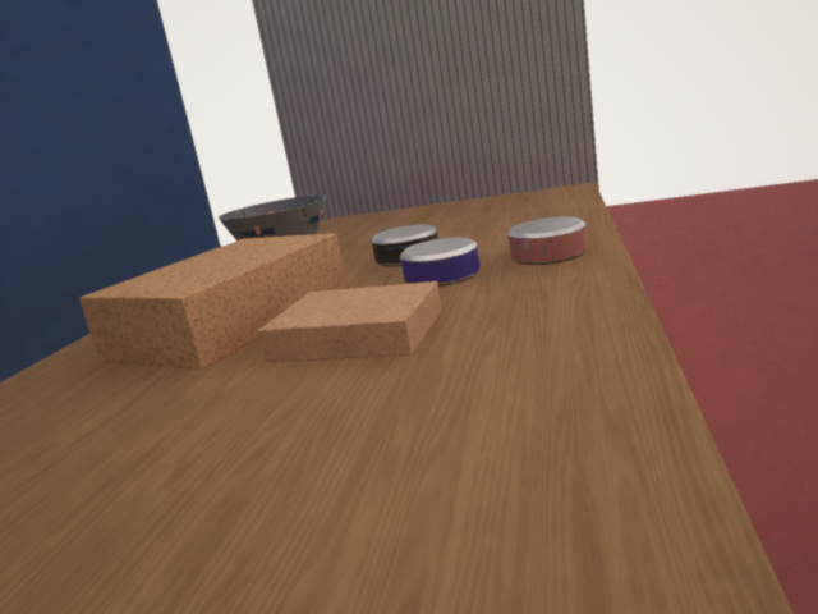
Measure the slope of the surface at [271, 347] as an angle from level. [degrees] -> 90
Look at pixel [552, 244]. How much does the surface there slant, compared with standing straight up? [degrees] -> 0
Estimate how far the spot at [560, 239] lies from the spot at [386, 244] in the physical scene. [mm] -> 218
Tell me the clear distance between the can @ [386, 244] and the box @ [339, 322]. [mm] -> 182
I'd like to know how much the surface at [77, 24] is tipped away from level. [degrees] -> 90
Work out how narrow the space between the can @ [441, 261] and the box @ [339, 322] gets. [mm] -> 77
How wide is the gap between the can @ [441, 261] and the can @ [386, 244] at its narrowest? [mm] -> 42
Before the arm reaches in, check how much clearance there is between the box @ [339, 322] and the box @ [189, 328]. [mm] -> 29
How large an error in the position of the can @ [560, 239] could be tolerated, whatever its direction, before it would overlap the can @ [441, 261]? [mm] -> 39
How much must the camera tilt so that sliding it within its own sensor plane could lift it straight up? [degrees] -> 17
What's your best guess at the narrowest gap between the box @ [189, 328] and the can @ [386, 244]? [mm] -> 84
